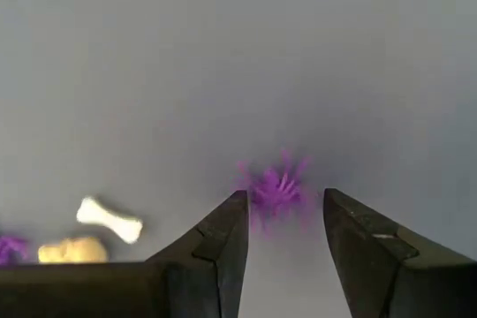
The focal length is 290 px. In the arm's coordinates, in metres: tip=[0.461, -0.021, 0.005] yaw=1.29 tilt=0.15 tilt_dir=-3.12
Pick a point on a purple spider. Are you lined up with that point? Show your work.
Purple spider: at (276, 191)
Going straight down, the gripper lands at: (286, 202)
Gap right in the picture ≈ -0.004 m
Gap up in the picture ≈ 0.005 m
Picture right, in the arm's axes = (cos(yaw), sin(yaw)) = (cos(1.29), sin(1.29)) = (0.277, 0.961)
Picture up, in the arm's axes = (-sin(yaw), cos(yaw)) = (-0.961, 0.277)
Move = gap right × picture right + gap up × picture up = -0.004 × (0.277, 0.961) + 0.005 × (-0.961, 0.277) = (-0.006, -0.002) m
New position = tip + move = (0.461, -0.021) + (-0.006, -0.002) = (0.455, -0.023) m
Distance to move = √((-0.006)² + (-0.002)²) = 0.006 m
Lined up (within 0.02 m)? 0.006 < 0.02, so yes
